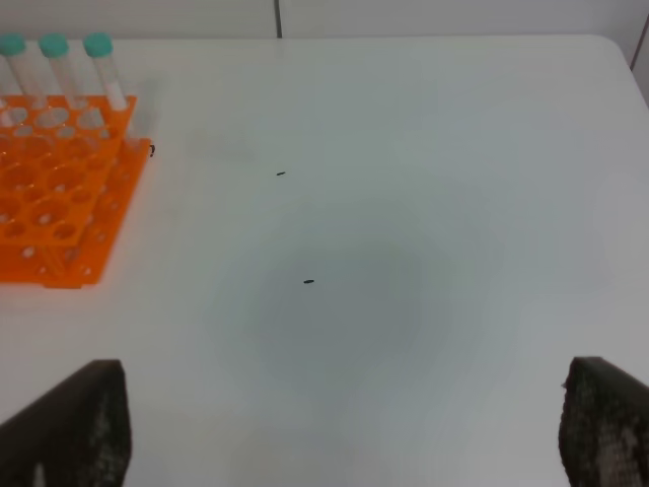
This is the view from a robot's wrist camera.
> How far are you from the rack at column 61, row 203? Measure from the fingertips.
Approximately 0.392 meters
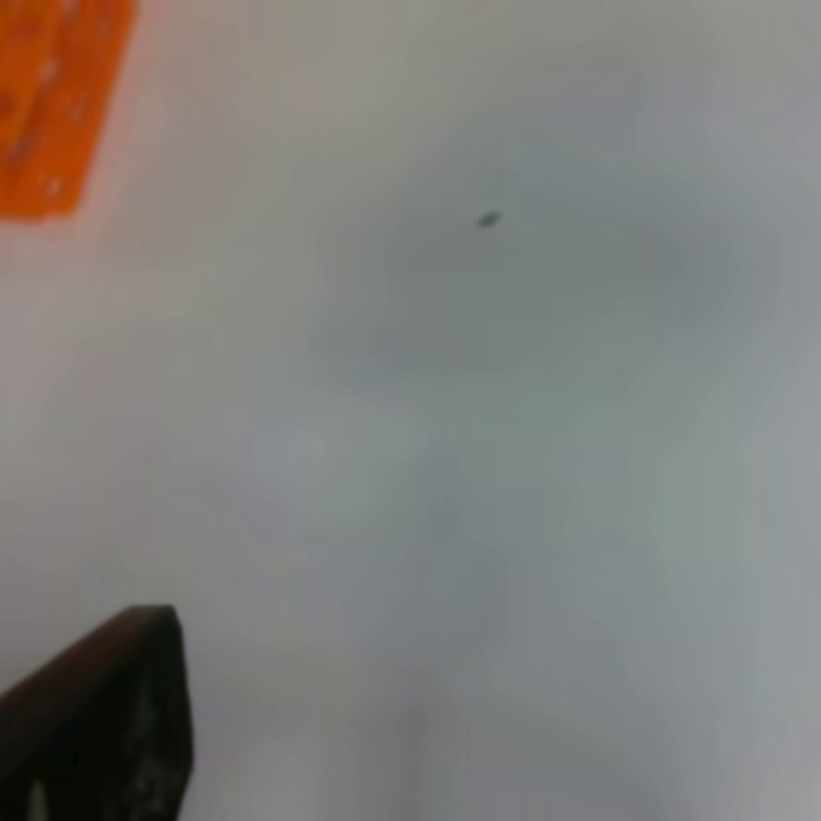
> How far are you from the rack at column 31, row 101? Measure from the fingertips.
Approximately 0.330 meters
